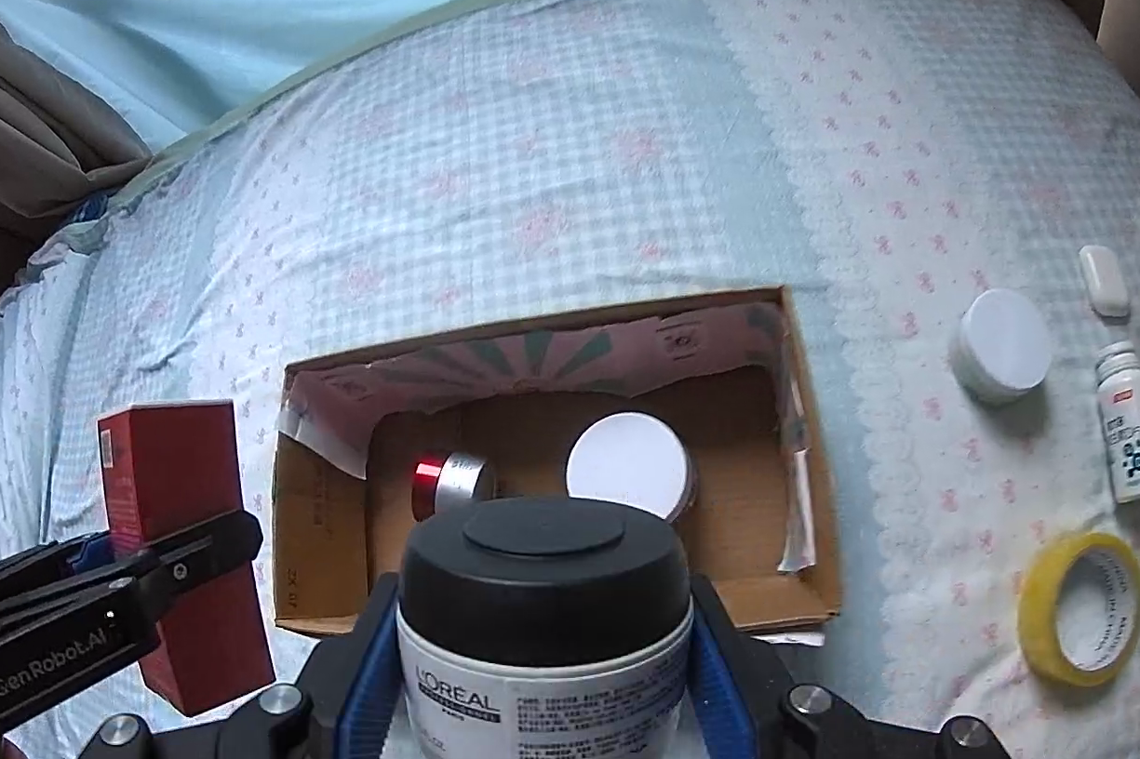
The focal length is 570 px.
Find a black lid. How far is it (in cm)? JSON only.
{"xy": [530, 581], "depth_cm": 7.8}
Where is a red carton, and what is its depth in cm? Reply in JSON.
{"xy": [168, 459], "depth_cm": 16.5}
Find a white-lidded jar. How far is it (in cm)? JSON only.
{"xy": [1001, 342], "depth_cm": 25.8}
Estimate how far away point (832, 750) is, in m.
0.061
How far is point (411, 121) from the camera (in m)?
0.500
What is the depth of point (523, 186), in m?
0.433
